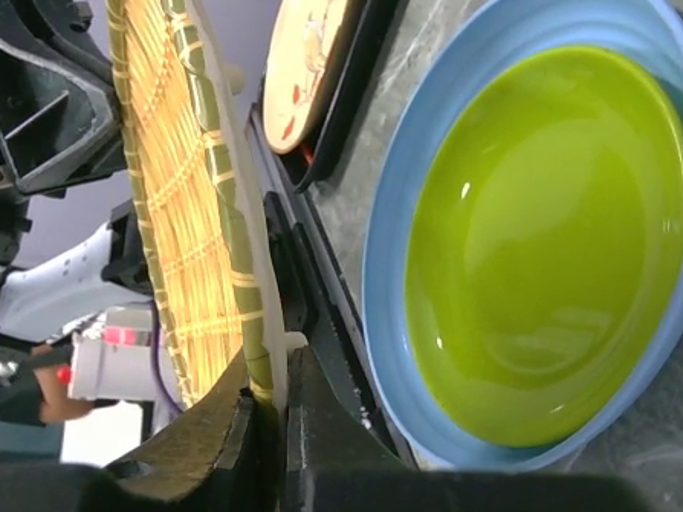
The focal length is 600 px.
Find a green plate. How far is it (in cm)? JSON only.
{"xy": [553, 217], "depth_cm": 23.1}
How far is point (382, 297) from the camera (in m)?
0.32
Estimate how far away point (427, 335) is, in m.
0.28
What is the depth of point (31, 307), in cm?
55.2
